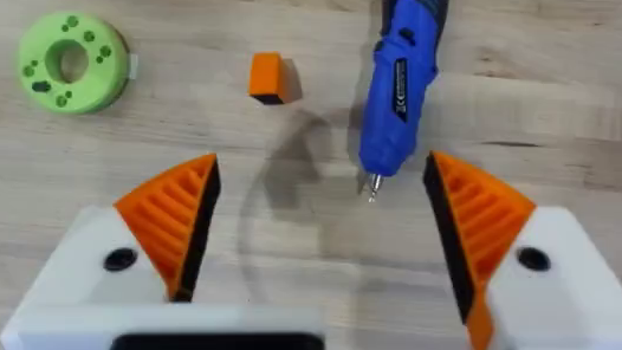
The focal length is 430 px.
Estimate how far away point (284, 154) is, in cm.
39.1
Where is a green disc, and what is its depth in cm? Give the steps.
Pixel: (63, 31)
Opposite edges: (19, 63), (128, 63)
Apparent size = 128 - 19 = 109 px
Actual size ~ 9.0 cm
Distance = focal length * actual size / apparent size = 430 * 9.0 / 109 = 35.5 cm
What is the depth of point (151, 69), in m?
0.390
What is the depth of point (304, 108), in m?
0.390
